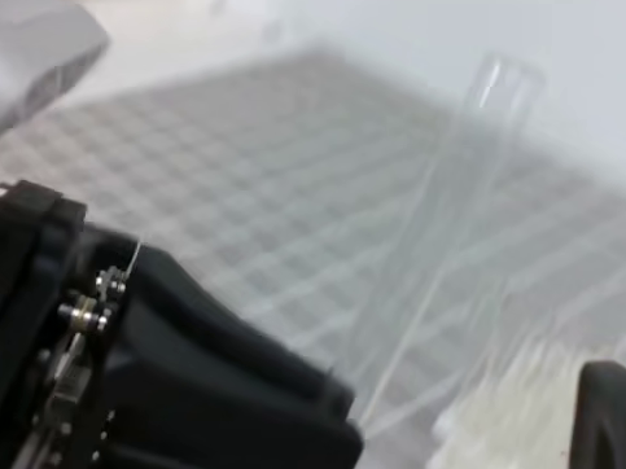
Depth estimate for the surface at (236, 61), please. In centimetres, please. Just the number.
100.6
How far off is the surface at (309, 108) from the surface at (500, 100), in centimetres? Just the number.
21.2
For this image, is the camera closer to the surface at (500, 100) or not, when compared with the surface at (302, 382)? Yes or no?
no
Any idea how far the surface at (236, 61) is from the surface at (446, 434), in centimetres? Just the number.
68.3
how far away is the surface at (309, 108) from the camera in this shot
In centimetres, please. Just the number.
89.9
What distance separates the surface at (446, 434) from the camera, in centimetres? Just the number.
43.2
